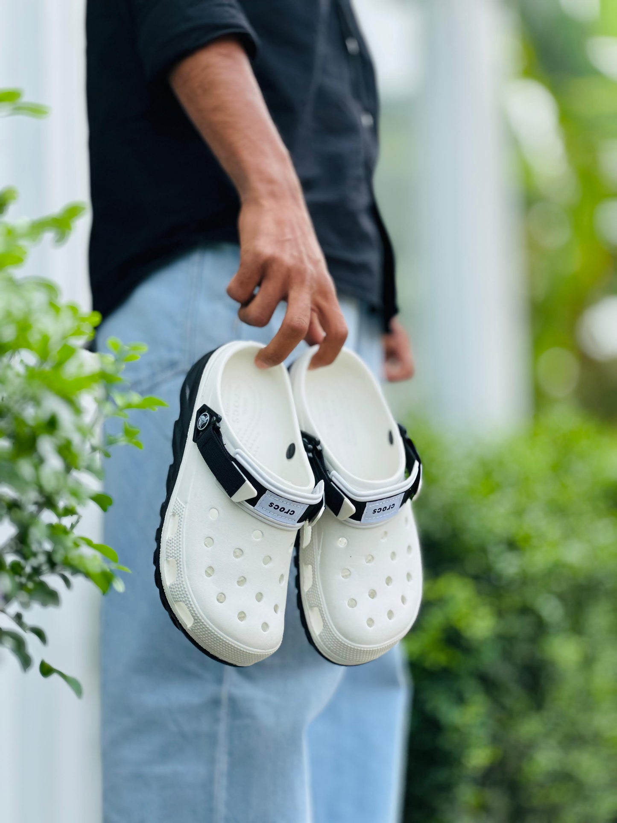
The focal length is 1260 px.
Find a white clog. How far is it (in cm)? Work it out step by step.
Location: (233, 505)
Endpoints: (225, 661), (243, 342)
Size in pixels = sqrt((243 - 225)^2 + (661 - 342)^2) = 320 px
Physical size ≈ 27.1 cm
Depth = focal length * physical size / size in pixels = 1260 * 27.1 / 320 = 106.7 cm
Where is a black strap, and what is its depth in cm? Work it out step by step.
Location: (229, 463)
Endpoints: (196, 427), (299, 522)
Size in pixels = sqrt((299 - 196)^2 + (522 - 427)^2) = 140 px
Physical size ≈ 11.9 cm
Depth = focal length * physical size / size in pixels = 1260 * 11.9 / 140 = 107.1 cm
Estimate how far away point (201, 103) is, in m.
1.148
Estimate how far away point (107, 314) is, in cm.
125.9
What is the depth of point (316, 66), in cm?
126.5
